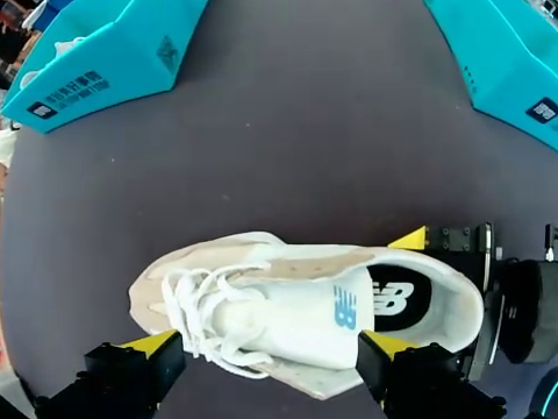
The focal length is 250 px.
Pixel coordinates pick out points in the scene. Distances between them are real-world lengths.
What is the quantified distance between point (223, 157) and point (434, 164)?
23.2cm

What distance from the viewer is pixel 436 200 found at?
22.5cm

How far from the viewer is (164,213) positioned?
25.5cm

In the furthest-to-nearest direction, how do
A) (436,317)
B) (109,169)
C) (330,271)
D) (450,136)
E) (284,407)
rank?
(109,169) > (450,136) > (284,407) > (436,317) > (330,271)

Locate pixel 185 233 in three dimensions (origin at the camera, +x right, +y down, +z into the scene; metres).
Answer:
(-0.099, 0.024, 0.248)

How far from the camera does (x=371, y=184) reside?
0.236m

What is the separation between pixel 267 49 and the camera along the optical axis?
28.0cm

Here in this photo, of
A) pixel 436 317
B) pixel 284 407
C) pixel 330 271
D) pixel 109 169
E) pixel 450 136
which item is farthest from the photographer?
pixel 109 169

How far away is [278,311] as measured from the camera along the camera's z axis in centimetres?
14.6

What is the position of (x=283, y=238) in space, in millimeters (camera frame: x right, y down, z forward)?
(4, 27, 236)

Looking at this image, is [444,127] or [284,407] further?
[444,127]

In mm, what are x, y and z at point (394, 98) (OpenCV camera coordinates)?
(137, -136, 250)

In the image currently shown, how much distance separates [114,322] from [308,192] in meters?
0.288

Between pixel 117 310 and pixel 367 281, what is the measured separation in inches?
11.39

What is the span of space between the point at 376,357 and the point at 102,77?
385 millimetres

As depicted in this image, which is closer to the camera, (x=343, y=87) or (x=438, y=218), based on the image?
(x=438, y=218)

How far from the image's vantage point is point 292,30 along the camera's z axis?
28.4 centimetres

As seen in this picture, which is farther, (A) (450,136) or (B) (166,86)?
(B) (166,86)

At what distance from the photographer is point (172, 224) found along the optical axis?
251mm

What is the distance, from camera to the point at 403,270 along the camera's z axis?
0.572ft

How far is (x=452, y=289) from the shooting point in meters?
0.125

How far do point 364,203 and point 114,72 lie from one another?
33.7cm

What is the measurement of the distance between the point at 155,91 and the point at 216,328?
30.9 cm
